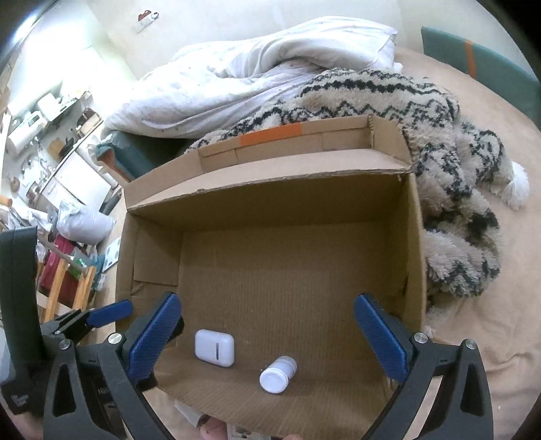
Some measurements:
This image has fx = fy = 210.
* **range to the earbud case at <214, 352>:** 21.3 centimeters.
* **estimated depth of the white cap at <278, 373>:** 15.8 centimeters.
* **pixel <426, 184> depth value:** 16.8 centimeters.
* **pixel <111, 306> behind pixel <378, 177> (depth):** 4.5 centimeters.
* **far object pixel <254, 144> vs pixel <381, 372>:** Pixel <254, 144>.
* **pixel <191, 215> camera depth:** 21.5 centimeters.
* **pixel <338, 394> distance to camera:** 14.6 centimeters.
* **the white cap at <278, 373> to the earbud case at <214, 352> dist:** 9.3 centimeters.
